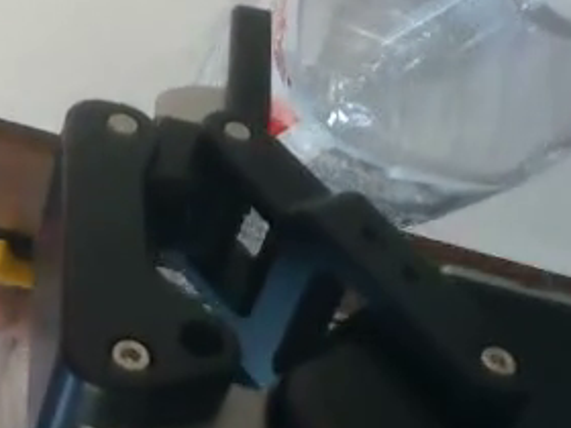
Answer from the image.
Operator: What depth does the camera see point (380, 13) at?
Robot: 22.9 cm
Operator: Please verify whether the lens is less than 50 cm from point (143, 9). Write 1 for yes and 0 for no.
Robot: 1
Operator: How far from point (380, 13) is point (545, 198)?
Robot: 27.5 cm
